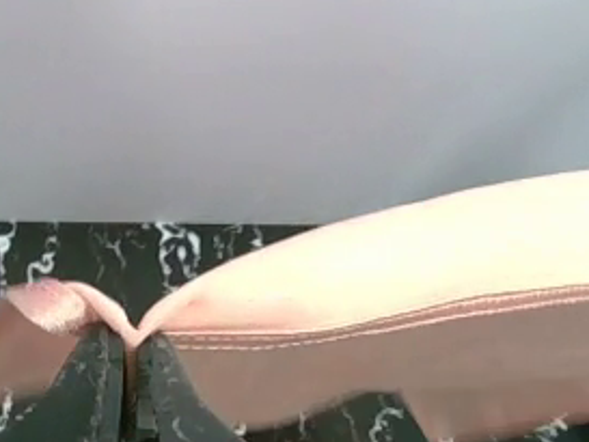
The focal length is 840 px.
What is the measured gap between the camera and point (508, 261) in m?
0.142

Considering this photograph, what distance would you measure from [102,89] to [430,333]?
1.720ft

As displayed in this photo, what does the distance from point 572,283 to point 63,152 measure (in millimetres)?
583

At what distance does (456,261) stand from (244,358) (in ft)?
0.124

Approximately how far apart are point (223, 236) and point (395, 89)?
8.27 inches

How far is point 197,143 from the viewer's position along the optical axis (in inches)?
27.80

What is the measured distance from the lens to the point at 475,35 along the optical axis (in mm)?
690

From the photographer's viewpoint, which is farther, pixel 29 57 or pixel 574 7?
pixel 574 7

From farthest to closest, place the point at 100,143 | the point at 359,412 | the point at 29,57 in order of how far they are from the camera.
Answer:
1. the point at 359,412
2. the point at 100,143
3. the point at 29,57

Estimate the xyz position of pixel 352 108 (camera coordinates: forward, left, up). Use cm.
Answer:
(72.5, -4.6, 9.4)

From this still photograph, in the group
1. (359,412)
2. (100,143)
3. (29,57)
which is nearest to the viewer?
(29,57)

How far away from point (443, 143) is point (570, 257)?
0.664m

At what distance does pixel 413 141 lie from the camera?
0.782 m

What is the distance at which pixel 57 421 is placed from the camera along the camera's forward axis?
95 mm

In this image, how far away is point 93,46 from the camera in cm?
59.0

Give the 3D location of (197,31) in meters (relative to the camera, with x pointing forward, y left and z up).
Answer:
(0.606, 0.071, 0.137)

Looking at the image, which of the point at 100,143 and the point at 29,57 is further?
the point at 100,143

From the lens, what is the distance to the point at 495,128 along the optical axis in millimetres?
798

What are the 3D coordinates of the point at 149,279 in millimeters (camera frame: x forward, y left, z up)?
(739, 129, -52)

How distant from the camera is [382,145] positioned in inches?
30.57

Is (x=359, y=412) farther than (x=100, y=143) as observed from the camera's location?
Yes

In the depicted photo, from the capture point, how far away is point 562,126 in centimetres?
82.1

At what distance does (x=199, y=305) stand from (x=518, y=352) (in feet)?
0.179
